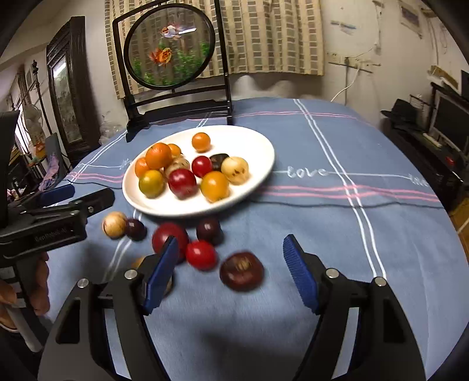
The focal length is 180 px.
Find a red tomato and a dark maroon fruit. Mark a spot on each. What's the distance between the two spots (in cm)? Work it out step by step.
Red tomato: at (201, 254), depth ~ 16.1 cm
Dark maroon fruit: at (135, 230), depth ~ 20.2 cm
Gap across the image ~ 9.3 cm
Depth gap = 20.2 - 16.1 = 4.1 cm
Distance = sqrt(gap across the image**2 + depth gap**2) = sqrt(9.3**2 + 4.1**2) = 10.2 cm
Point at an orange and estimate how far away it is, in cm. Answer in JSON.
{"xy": [158, 156], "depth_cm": 24.9}
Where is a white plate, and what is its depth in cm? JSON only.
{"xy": [241, 142], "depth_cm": 33.7}
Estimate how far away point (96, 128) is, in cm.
119.9
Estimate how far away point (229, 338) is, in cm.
11.4
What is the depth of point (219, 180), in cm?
22.1
